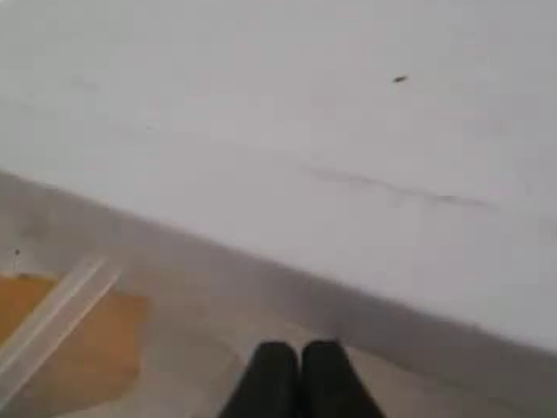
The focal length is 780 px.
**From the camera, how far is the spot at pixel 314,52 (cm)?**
Its depth is about 16.8 centimetres.

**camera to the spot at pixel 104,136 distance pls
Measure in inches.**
Roughly 6.6 inches from the viewpoint.

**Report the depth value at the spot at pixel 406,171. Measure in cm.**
Estimated at 12.7 centimetres.

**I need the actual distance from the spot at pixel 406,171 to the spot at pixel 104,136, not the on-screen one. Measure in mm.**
That's roughly 72 millimetres.

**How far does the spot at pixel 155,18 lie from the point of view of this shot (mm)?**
Looks like 216 millimetres.

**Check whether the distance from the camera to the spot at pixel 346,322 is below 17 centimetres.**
Yes.

